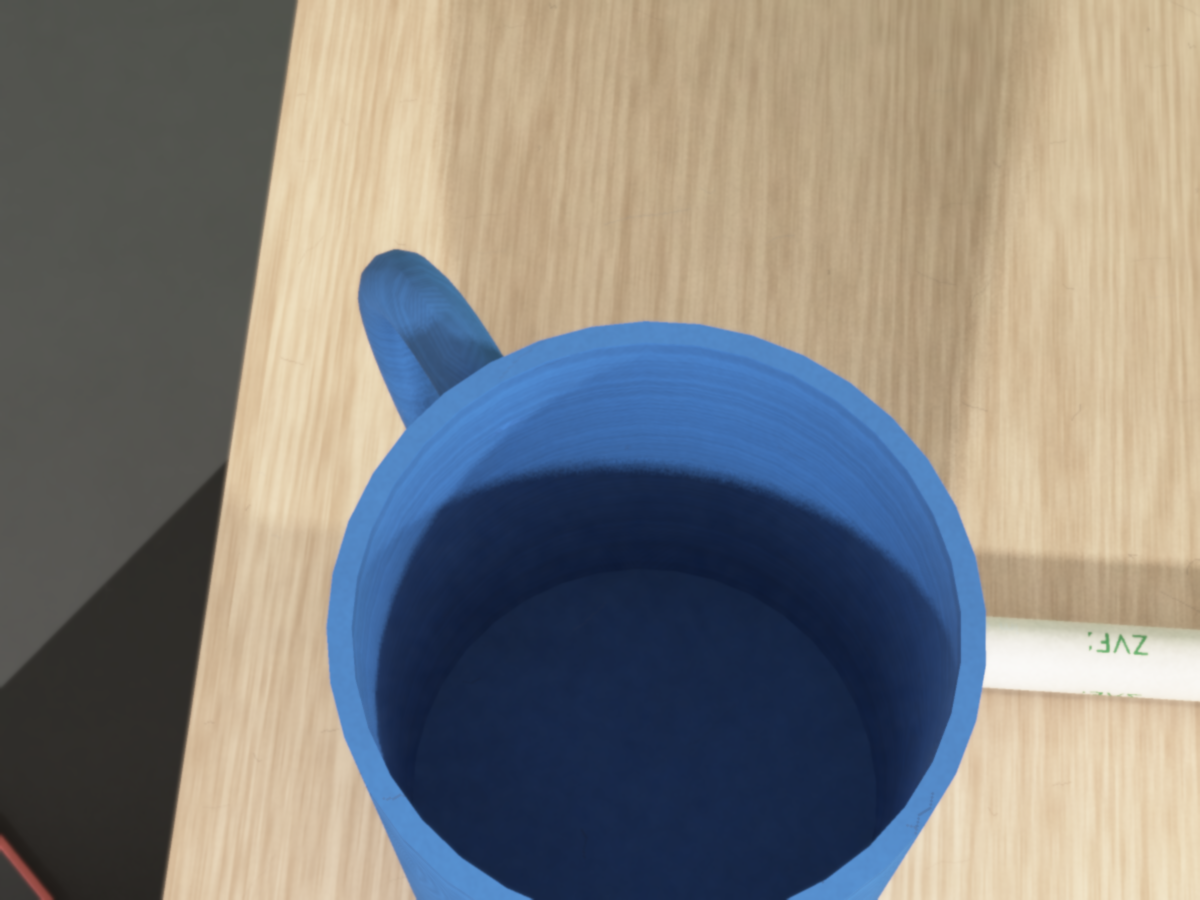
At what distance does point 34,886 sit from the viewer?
0.582 meters

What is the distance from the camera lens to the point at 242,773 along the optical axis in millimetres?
343

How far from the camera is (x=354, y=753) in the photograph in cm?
25.1

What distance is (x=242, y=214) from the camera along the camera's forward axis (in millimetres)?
668

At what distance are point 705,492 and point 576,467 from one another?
2.2 centimetres

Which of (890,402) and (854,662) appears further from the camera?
(890,402)

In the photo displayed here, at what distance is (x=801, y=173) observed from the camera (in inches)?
15.09

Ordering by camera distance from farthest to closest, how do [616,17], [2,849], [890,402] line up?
[2,849]
[616,17]
[890,402]

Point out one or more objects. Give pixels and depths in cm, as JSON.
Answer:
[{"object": "mug", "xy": [644, 614], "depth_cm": 34.8}]

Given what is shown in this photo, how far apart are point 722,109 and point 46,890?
319 millimetres

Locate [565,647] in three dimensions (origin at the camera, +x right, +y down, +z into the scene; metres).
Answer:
(-0.006, 0.032, 0.346)

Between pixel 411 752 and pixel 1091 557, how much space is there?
11.6cm

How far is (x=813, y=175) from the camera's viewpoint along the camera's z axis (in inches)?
15.09

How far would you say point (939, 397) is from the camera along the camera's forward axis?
0.367 metres

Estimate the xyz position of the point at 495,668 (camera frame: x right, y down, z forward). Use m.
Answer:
(-0.017, 0.035, 0.345)

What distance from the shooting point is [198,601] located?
621 mm

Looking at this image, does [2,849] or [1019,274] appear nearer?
[1019,274]

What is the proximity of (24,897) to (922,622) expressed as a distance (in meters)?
0.370
